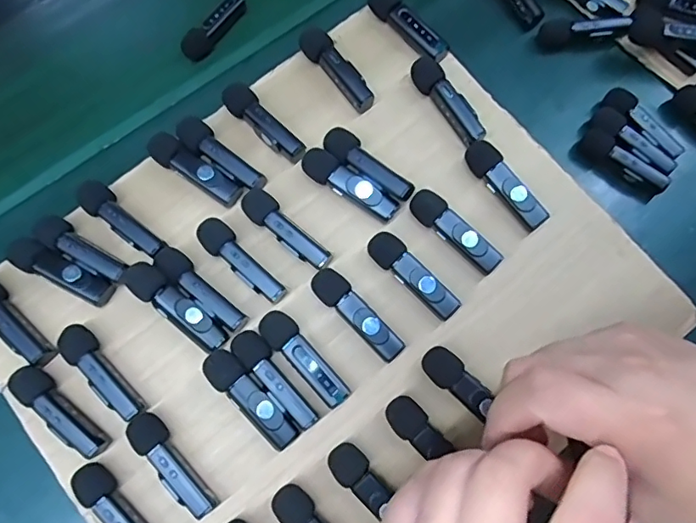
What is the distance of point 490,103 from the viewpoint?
0.352 meters

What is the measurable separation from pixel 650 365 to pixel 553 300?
0.111m

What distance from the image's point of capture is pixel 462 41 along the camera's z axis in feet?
1.343

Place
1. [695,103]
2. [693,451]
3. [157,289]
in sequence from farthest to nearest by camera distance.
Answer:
[695,103]
[157,289]
[693,451]

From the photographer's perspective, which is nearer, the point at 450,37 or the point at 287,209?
the point at 287,209

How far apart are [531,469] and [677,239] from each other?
26.5 centimetres

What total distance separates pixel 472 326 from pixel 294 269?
4.43 inches

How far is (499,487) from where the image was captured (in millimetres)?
183

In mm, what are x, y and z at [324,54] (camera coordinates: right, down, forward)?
(-15, -134, 343)

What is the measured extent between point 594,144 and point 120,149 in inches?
13.95

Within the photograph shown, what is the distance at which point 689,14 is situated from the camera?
398 mm

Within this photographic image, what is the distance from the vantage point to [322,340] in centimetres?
31.7

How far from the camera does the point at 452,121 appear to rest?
0.337m

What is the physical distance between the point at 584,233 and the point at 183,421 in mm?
267

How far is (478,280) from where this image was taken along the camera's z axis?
322 millimetres

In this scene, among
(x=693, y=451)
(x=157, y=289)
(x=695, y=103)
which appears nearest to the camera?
(x=693, y=451)

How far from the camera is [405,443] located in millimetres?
296

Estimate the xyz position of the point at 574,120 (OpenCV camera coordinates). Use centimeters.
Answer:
(17.1, -10.7, 40.0)

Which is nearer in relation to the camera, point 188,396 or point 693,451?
point 693,451

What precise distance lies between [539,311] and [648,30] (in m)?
0.230

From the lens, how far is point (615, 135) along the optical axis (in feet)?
1.225

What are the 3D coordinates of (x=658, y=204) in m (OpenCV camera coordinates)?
(0.221, -0.041, 0.376)

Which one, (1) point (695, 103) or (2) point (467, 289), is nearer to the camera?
(2) point (467, 289)
